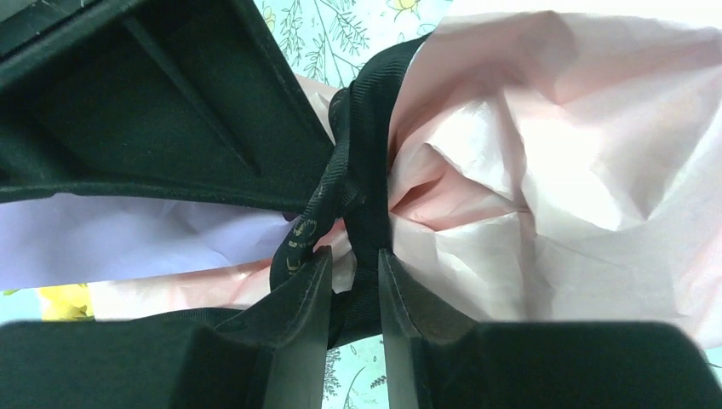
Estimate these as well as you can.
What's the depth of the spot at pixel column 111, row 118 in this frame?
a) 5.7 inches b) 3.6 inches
b

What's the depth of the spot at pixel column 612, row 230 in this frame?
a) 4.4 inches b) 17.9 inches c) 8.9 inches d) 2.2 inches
a

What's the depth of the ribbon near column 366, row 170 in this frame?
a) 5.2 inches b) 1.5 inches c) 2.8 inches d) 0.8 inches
a

